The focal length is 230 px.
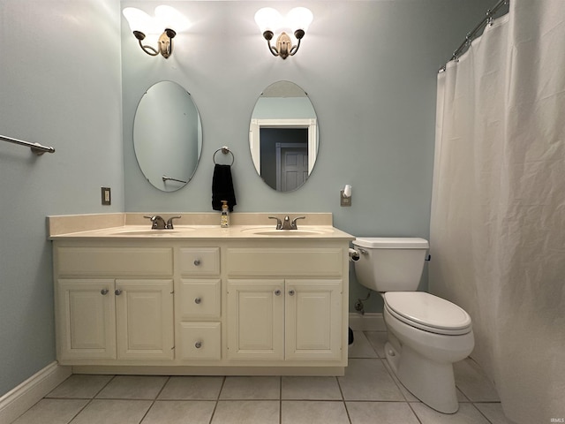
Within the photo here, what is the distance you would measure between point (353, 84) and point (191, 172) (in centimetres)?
133

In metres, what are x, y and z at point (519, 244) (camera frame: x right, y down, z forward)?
(0.99, 0.14, 0.95)

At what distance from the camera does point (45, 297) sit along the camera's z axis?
1.12 metres

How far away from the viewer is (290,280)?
1143 millimetres

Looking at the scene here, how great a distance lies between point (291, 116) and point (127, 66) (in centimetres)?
122

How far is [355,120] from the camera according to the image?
5.37 ft

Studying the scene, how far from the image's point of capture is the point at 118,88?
1604 millimetres

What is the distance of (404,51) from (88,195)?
7.52 ft

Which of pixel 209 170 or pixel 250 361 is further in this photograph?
pixel 209 170

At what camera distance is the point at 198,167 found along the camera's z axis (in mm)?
1644

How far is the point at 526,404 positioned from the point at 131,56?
114 inches

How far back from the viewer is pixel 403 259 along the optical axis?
1.44 meters

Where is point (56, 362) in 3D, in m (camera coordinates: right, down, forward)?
(-1.15, 0.77, 1.16)

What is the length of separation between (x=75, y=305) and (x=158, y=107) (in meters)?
1.32

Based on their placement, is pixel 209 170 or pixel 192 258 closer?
pixel 192 258

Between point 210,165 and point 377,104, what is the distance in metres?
1.28

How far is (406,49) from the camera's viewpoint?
161 centimetres

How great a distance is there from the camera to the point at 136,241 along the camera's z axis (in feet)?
3.71

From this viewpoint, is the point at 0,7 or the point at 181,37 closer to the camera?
the point at 0,7

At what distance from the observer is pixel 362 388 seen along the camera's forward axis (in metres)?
1.15

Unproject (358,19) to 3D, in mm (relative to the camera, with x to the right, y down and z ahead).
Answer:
(536, -1347, 1593)
